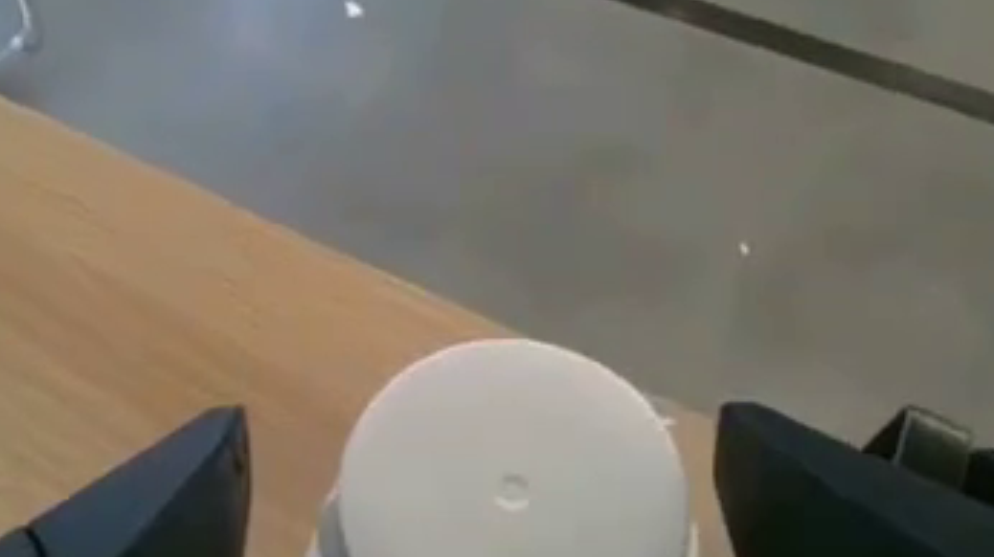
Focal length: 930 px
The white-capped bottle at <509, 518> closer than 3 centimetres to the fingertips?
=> Yes
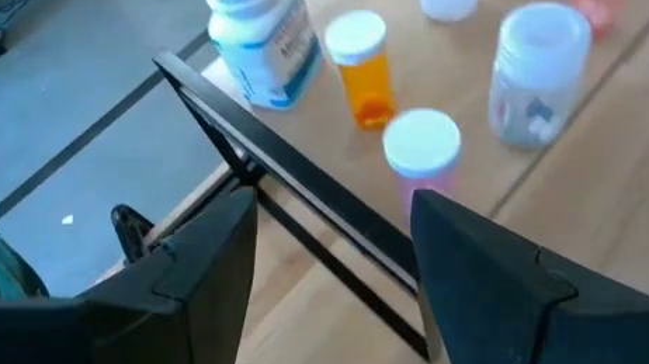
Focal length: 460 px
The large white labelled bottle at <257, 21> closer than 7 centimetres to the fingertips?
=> No
